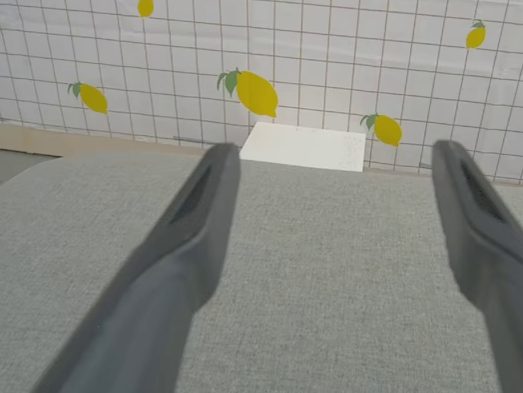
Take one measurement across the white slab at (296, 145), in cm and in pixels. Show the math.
Actual span ~ 20.7 cm
Edges: (247, 140), (363, 153)
Span in the image = sqrt((363 - 247)**2 + (153 - 140)**2) = 117 px
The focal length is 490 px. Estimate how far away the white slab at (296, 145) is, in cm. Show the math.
Distance from the camera = focal length * actual span / span in the image = 490 * 20.7 / 117 = 86.7 cm
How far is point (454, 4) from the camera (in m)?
0.800
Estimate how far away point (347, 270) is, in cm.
30.8
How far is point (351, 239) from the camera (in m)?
0.336
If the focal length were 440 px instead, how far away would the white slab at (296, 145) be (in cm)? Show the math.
Distance from the camera = focal length * actual span / span in the image = 440 * 20.7 / 117 = 77.8 cm
